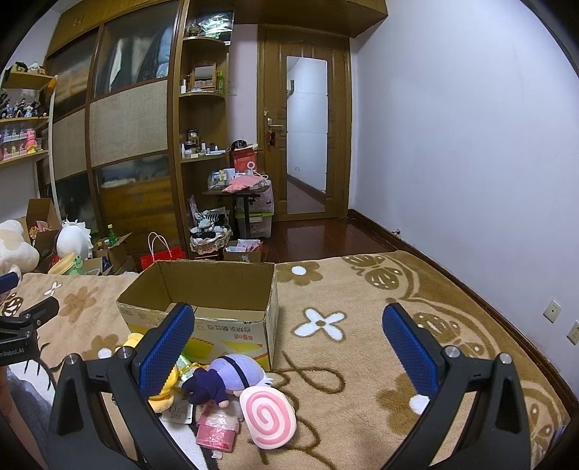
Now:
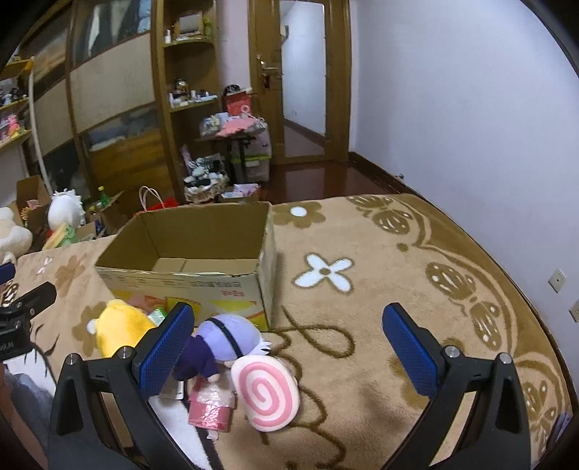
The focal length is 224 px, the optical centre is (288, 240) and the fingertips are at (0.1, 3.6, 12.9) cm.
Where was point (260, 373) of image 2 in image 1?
[264, 400]
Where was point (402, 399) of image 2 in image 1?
[388, 427]
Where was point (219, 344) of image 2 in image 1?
[230, 376]
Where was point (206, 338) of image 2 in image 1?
[219, 371]
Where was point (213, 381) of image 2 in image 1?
[222, 407]
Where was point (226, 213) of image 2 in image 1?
[235, 270]
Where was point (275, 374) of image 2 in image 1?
[277, 401]
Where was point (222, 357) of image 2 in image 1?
[231, 387]
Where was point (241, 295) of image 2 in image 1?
[250, 338]
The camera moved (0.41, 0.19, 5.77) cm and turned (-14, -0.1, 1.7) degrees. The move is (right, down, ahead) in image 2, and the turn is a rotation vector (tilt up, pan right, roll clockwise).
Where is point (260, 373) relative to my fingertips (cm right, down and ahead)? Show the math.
Match in image 1: (264, 400)
Lens distortion: too large to triangulate
Estimated depth ≈ 17.6 cm
Right of the camera ≈ -2.6 cm
Down from the camera ≈ 12.1 cm
From the fingertips = (right, down, depth) − fingertips = (-2.6, 12.1, 17.6) − (0.1, 3.6, 12.9) = (-2.7, 8.5, 4.7) cm
Between the fingers? no
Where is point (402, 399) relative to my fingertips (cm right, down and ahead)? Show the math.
Match in image 1: (388, 427)
Lens distortion: too large to triangulate
Estimated depth ≈ 18.2 cm
Right of the camera ≈ 13.0 cm
Down from the camera ≈ 18.2 cm
From the fingertips = (right, down, depth) − fingertips = (13.0, 18.2, 18.2) − (0.1, 3.6, 12.9) = (12.9, 14.6, 5.3) cm
Between the fingers? no
